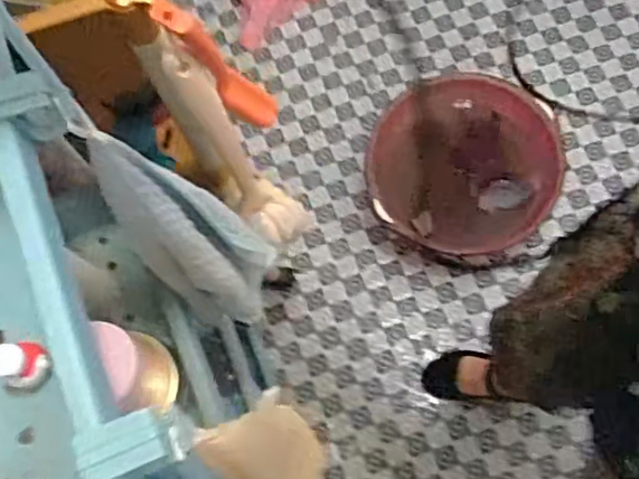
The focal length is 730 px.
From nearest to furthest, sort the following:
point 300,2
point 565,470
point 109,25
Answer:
point 109,25 → point 565,470 → point 300,2

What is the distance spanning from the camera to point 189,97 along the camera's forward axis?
0.673 m

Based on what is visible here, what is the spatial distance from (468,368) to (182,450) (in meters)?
0.952

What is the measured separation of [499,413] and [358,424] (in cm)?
24.2

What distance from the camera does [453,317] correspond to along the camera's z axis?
1.290 m

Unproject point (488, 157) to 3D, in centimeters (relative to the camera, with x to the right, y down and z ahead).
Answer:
(32.3, -15.7, 138.1)

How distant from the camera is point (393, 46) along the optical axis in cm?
149.6

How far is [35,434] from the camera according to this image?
39.1 centimetres

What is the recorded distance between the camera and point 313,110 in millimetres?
1461

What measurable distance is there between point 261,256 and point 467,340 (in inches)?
28.04

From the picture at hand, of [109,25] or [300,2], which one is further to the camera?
[300,2]

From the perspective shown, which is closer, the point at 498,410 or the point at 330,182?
the point at 498,410

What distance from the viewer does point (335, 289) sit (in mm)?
1335

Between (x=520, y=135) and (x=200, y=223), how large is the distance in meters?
0.970

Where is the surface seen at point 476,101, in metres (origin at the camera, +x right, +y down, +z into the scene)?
(0.303, -0.267, 1.396)

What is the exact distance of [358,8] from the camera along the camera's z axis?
153.4cm

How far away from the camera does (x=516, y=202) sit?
1.369 m

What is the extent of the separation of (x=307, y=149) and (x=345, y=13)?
1.050ft

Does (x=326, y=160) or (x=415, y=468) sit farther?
(x=326, y=160)

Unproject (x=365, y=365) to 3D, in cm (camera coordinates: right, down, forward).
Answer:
(8.1, 22.2, 128.2)

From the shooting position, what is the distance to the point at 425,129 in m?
1.402

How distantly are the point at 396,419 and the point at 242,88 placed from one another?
0.732 metres

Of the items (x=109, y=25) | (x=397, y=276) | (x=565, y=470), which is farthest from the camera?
(x=397, y=276)
